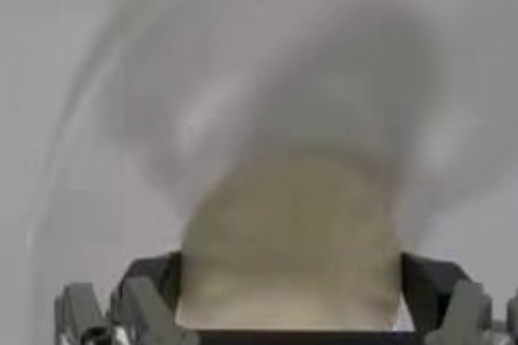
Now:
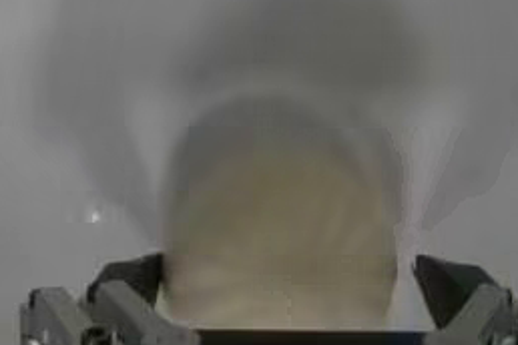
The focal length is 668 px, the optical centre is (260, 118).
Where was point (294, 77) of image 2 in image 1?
out of view
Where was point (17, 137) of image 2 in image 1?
out of view
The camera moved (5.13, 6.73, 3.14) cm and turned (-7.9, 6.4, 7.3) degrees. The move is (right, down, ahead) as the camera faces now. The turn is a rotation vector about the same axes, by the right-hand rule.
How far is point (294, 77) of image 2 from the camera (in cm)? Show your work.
Match in image 1: out of view, so can't triangulate
Estimated depth ≈ 24.3 cm
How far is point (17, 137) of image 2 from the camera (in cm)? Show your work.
Match in image 1: out of view, so can't triangulate
Estimated depth ≈ 23.7 cm
